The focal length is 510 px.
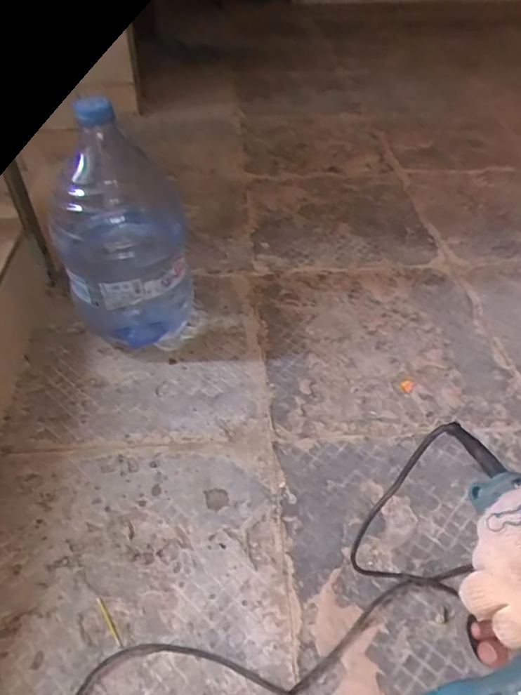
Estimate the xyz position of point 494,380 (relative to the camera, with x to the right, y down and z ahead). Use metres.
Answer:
(0.472, 0.067, 1.019)

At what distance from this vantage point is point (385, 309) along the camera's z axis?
3.867 feet

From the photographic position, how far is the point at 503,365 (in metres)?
1.051

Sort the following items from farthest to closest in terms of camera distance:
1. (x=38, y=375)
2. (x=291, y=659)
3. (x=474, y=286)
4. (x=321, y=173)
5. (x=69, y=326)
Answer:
(x=321, y=173)
(x=474, y=286)
(x=69, y=326)
(x=38, y=375)
(x=291, y=659)

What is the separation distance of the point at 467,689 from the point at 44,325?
993 mm

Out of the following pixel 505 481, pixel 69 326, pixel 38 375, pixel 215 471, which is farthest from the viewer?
pixel 69 326

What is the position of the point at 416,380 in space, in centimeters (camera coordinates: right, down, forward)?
(31.3, 6.6, 101.8)

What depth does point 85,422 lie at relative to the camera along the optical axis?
93.3cm

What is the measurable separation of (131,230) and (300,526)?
60.8 centimetres

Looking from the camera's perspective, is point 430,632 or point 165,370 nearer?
point 430,632

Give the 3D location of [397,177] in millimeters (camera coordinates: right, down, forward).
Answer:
(460, -573, 1702)

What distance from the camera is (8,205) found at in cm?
108.4

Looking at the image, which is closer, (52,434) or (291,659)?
(291,659)

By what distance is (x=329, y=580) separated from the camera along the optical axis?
73.8 centimetres

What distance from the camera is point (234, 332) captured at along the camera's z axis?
1.115m

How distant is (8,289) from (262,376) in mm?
542

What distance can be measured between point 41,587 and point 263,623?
0.324 meters

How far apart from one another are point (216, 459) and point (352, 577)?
0.291 m

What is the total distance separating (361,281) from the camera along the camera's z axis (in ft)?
4.135

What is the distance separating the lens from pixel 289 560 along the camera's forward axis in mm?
757

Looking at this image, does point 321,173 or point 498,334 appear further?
point 321,173

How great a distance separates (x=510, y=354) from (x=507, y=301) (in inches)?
7.31

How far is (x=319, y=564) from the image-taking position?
2.479ft
